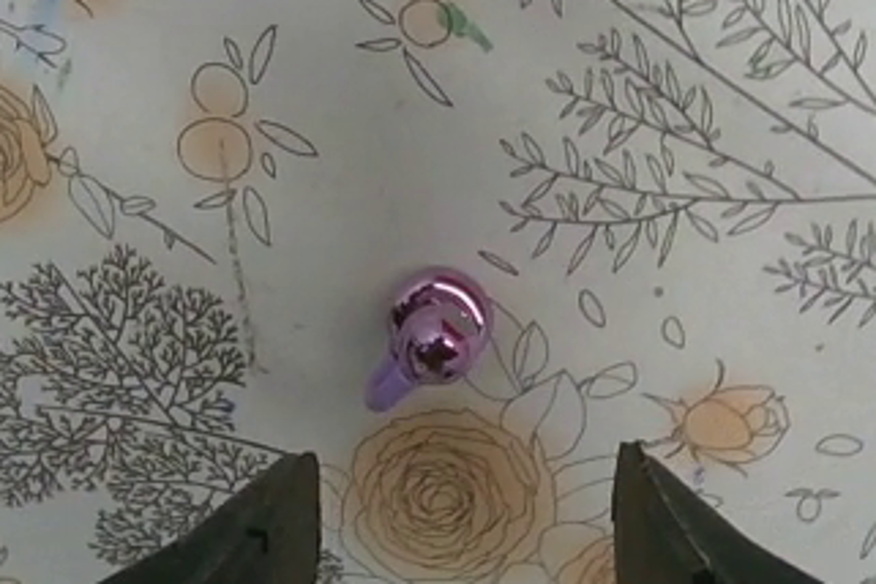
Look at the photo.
**Question:** Does the TCP fall short of the glossy purple earbud after 0.7 inches along its heading?
**Answer:** Yes

**Question:** Are you pointing at the glossy purple earbud closely enough that the miss is under 0.76 inches?
**Answer:** Yes

